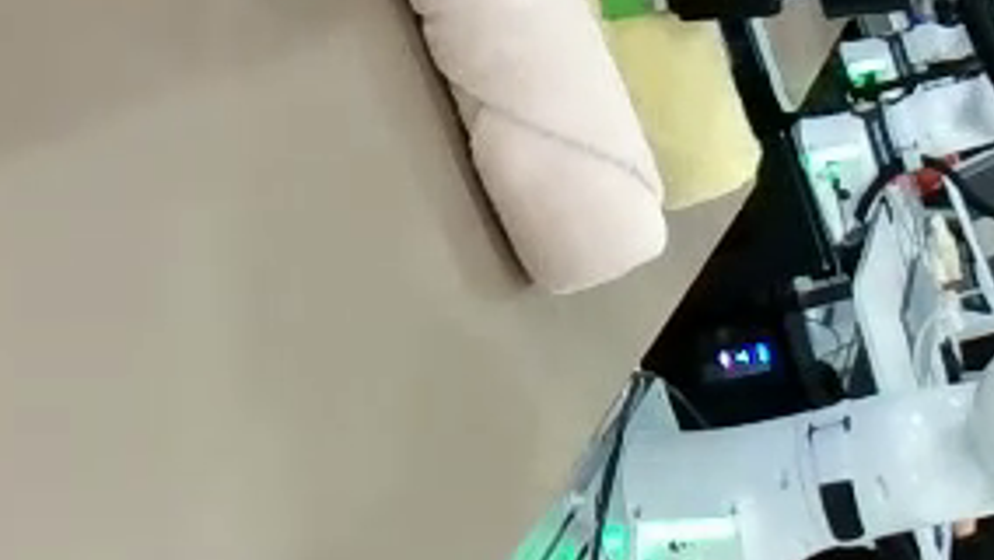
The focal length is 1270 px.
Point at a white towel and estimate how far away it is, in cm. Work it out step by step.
Position in the image: (558, 145)
Opposite edges: (454, 87), (596, 28)
Size in pixels = sqrt((596 - 454)^2 + (87 - 28)^2) = 154 px
True size ≈ 7.0 cm
Distance from the camera = focal length * true size / size in pixels = 1270 * 7.0 / 154 = 57.7 cm
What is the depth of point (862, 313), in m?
2.052
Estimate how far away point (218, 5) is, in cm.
43.7
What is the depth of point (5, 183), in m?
0.329
